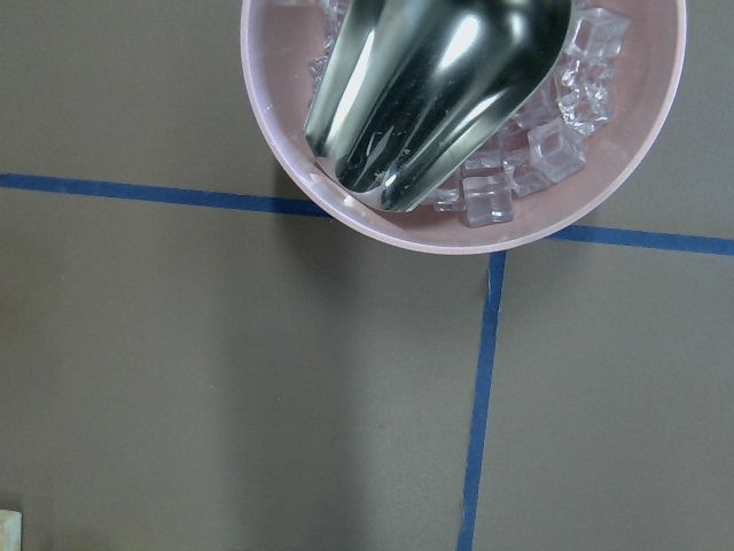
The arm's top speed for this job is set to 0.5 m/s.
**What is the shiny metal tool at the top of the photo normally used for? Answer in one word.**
Scooping

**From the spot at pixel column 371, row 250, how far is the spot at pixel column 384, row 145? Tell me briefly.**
Close to 87 mm.

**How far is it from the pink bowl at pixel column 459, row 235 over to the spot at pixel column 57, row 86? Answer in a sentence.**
The distance is about 285 mm.

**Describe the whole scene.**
A round pink bowl holding clear, ice-like cubes sits at the top of the view, with a shiny metal scoop over it. The surface below is grey-brown and marked with strips of blue tape. A small part of a pale object shows at the lower left edge.

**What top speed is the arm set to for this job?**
The arm's top speed is set to 0.5 m/s.

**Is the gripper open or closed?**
Can't tell; no gripper fingers are clearly visible.

